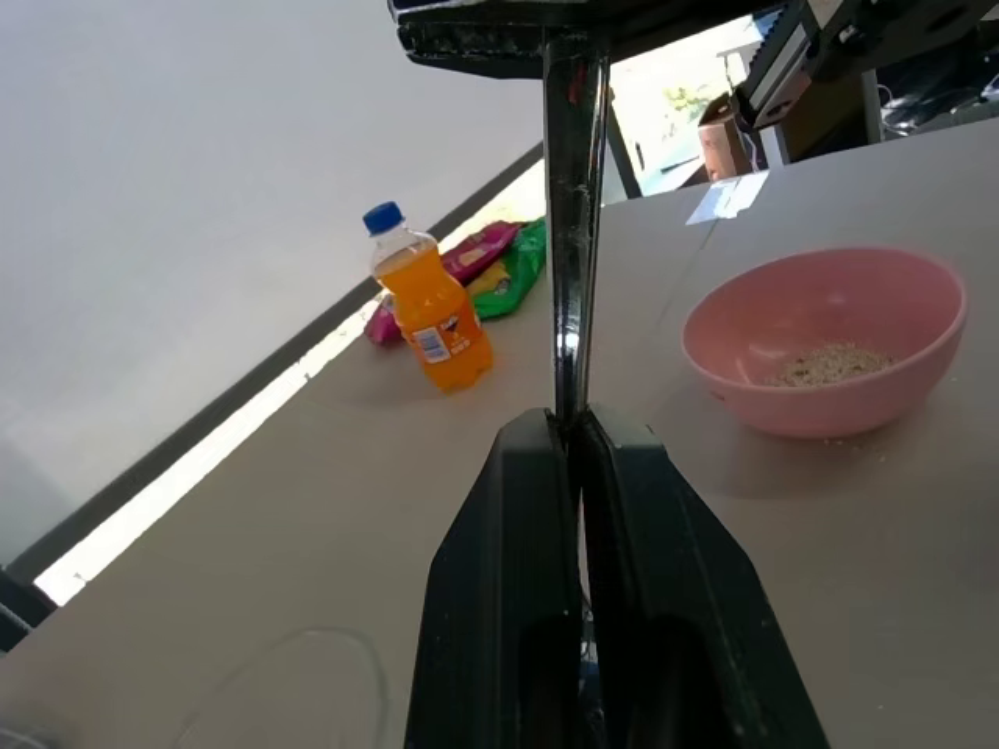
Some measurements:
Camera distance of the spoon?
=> 9.1 centimetres.
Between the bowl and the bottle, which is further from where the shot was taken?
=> The bottle.
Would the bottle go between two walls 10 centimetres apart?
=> Yes.
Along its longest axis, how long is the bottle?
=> 16.4 centimetres.
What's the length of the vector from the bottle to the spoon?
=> 41.1 centimetres.
